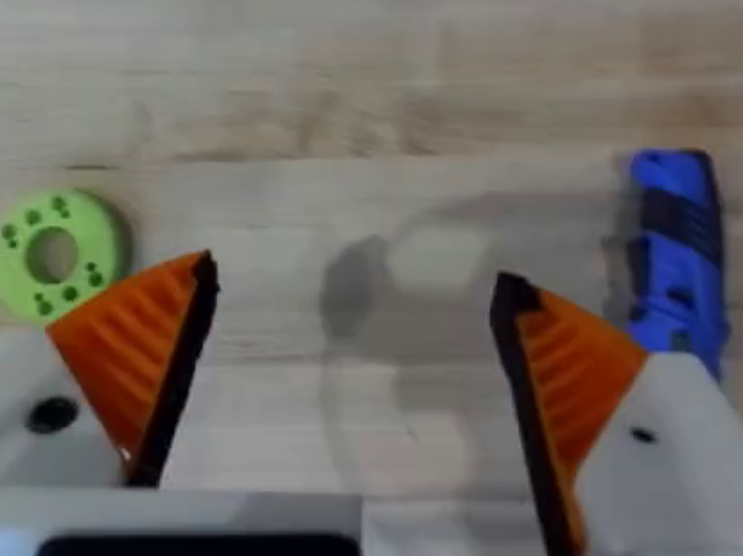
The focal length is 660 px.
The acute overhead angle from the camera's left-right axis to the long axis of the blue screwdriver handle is 86°.
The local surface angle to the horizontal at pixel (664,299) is 19°.
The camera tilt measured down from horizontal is 87°.
